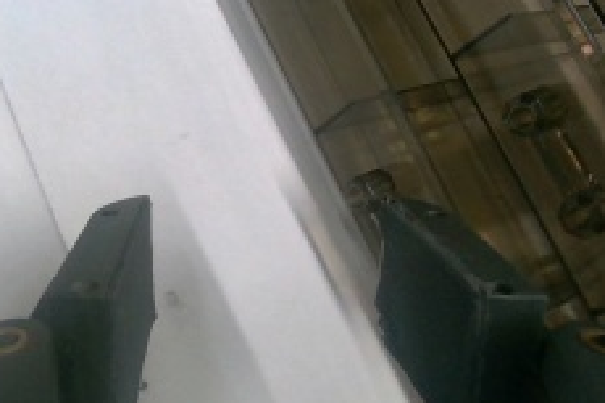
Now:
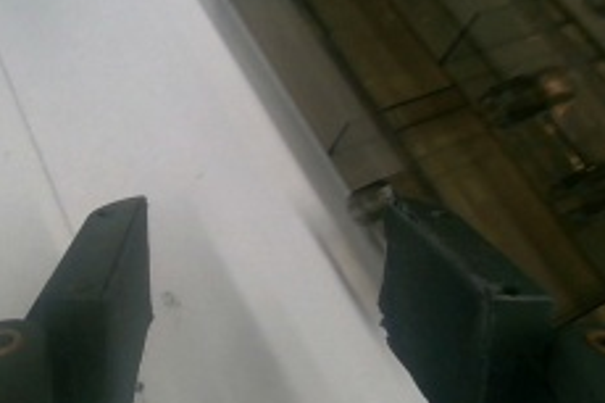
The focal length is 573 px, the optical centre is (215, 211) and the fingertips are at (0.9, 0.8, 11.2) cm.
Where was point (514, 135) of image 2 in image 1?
[534, 145]
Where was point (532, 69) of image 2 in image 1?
[559, 80]
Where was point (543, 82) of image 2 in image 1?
[568, 95]
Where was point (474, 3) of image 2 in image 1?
[503, 2]
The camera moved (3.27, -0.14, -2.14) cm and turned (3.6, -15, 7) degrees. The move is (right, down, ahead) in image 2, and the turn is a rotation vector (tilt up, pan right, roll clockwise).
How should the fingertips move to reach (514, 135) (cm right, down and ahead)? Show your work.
Same point in image 1: (534, 145)
Lens distortion: small
Corrected for the turn = (534, 145) rotated by (-3.6, 15, -7) degrees = (754, 115)
Parallax in x = 754 - 514 = 240 px
Pixels from centre = 754 - 215 = 539 px
Depth = (focal length × move right - pixels from centre × move ahead) / parallax = (573 × 3.27 - 539 × (-2.14)) / 240 = (1873.71 - (-1153.46)) / 240 = 3027.17 / 240 = 12.6 cm
Right of the camera = (x - centre x) × depth / focal length = (514 - 215) × 12.6 / 573 = 6.6 cm
Down from the camera = (y - centre y) × depth / focal length = (135 - 211) × 12.6 / 573 = -1.7 cm
Offset = (right, down, depth) - fingertips = (6.6, -1.7, 12.6) - (0.9, 0.8, 11.2) = (5.7, -2.5, 1.4) cm
Would closing now pinch that exact spot? no
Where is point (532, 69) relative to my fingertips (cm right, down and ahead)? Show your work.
Same point in image 1: (559, 80)
Lens distortion: small
Corrected for the turn = (559, 80) rotated by (-3.6, 15, -7) degrees = (776, 33)
Parallax in x = 776 - 532 = 244 px
Pixels from centre = 776 - 215 = 561 px
Depth = (focal length × move right - pixels from centre × move ahead) / parallax = (573 × 3.27 - 561 × (-2.14)) / 244 = (1873.71 - (-1200.54)) / 244 = 3074.25 / 244 = 12.6 cm
Right of the camera = (x - centre x) × depth / focal length = (532 - 215) × 12.6 / 573 = 7.0 cm
Down from the camera = (y - centre y) × depth / focal length = (69 - 211) × 12.6 / 573 = -3.1 cm
Offset = (right, down, depth) - fingertips = (7.0, -3.1, 12.6) - (0.9, 0.8, 11.2) = (6.1, -3.9, 1.4) cm
Would closing now pinch that exact spot? no
